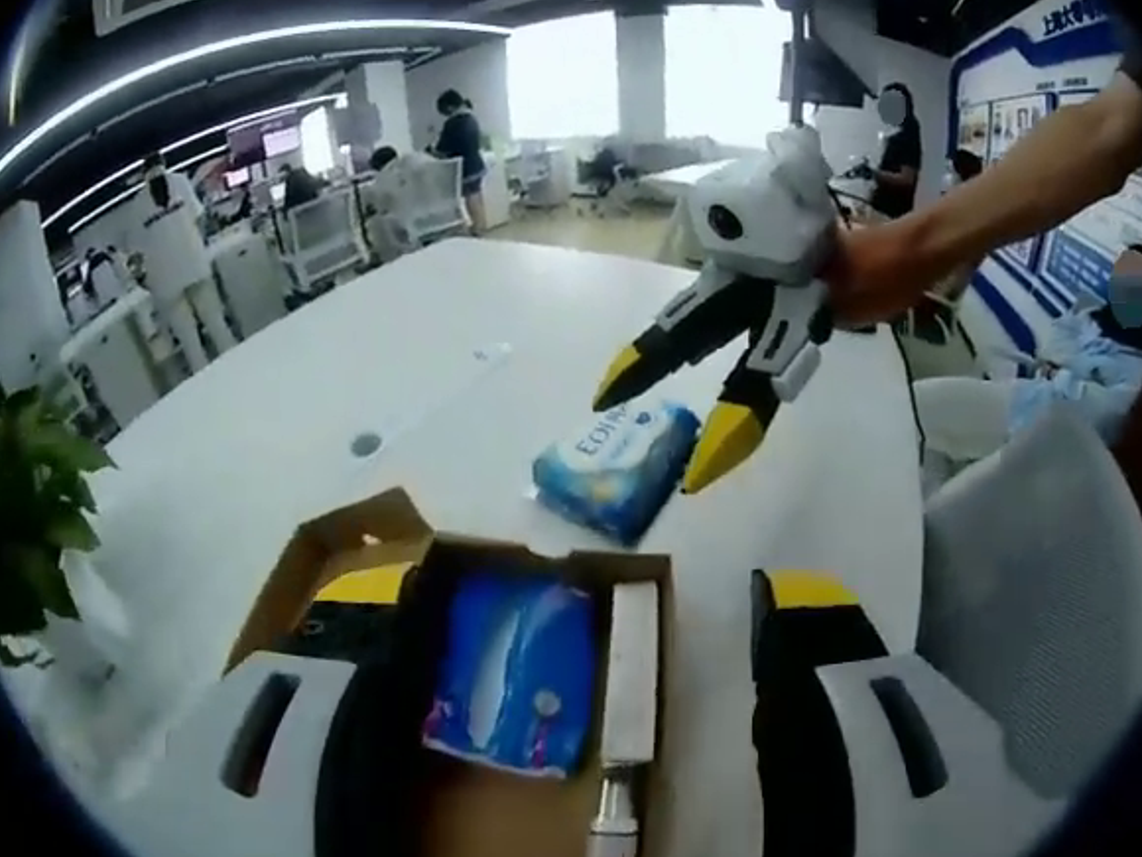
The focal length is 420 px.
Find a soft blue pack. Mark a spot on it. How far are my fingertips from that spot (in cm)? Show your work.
Where the fingertips would meet: at (568, 556), depth ≈ 12.4 cm
Soft blue pack: at (609, 479), depth ≈ 32.7 cm
Ahead = object depth − fingertip depth = 32.7 − 12.4 = 20.3 cm
Right of the fingertips ≈ 2.8 cm
Down from the fingertips ≈ 1.6 cm
Distance = √(ahead² + right² + down²) = √(20.3² + 2.8² + 1.6²) = 20.6 cm
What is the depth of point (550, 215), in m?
4.40
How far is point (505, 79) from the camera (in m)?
4.57
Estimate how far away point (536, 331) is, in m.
0.65
